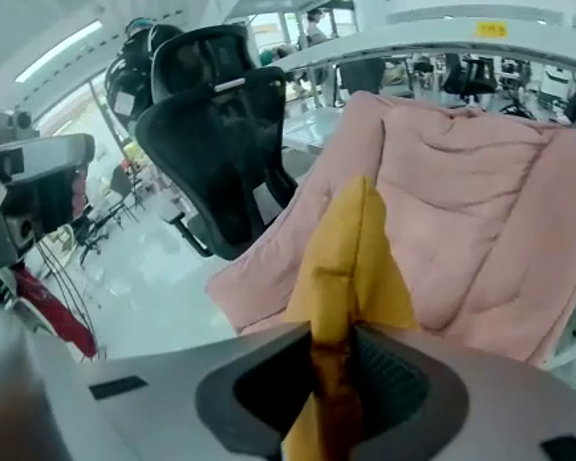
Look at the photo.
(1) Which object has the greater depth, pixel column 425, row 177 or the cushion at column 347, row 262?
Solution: pixel column 425, row 177
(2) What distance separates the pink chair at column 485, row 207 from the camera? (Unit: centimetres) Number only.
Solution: 27.9
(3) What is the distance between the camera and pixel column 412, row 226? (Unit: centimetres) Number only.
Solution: 44.1
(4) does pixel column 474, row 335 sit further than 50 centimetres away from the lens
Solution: no
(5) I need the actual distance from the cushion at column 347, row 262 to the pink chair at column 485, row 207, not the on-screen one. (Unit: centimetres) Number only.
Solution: 40.6
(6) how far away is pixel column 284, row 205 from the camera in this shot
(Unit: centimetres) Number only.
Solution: 85.5
